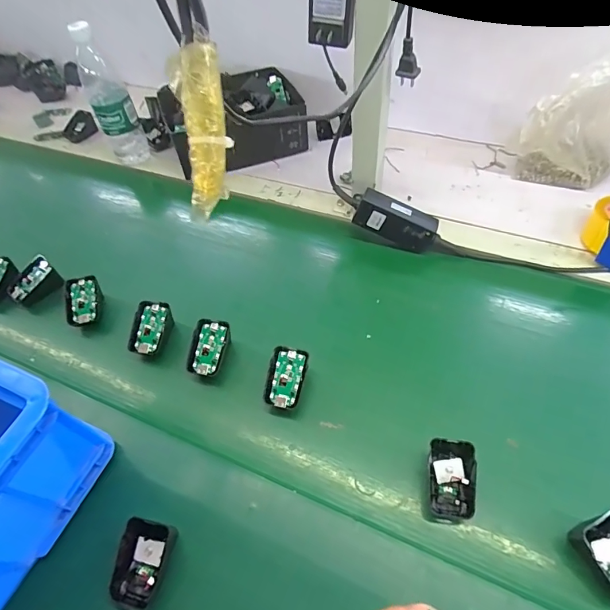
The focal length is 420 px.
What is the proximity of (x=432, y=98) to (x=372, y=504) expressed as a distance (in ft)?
2.114

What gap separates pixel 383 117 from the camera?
549mm

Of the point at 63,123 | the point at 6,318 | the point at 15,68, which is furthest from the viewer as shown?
the point at 15,68

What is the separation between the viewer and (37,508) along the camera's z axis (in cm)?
38.4

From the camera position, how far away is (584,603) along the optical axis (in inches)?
14.29

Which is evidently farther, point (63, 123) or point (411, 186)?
point (63, 123)

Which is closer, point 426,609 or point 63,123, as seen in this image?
point 426,609

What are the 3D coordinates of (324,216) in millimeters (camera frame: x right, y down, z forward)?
(32, -145, 689)

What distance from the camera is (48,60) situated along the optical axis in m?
1.081

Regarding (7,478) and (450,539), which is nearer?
(7,478)

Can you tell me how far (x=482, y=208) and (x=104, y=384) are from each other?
1.992 feet

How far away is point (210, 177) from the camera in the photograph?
0.618 ft

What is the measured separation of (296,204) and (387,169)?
6.93 inches

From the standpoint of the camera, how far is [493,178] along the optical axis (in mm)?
718

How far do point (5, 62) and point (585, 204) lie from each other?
1369 mm

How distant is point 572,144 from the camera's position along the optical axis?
644 millimetres

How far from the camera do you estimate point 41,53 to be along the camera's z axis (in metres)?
1.068

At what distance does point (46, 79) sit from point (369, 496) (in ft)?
3.994

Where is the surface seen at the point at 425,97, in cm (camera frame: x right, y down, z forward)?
(20.6, -35.3, 71.4)

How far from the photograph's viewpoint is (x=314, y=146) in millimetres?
800

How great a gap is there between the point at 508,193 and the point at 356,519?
22.10 inches

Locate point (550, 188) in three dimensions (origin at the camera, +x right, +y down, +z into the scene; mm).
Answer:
(401, -190, 682)

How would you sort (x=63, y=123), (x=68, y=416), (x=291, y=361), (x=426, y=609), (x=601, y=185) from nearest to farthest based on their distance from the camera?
(x=426, y=609) < (x=68, y=416) < (x=291, y=361) < (x=601, y=185) < (x=63, y=123)
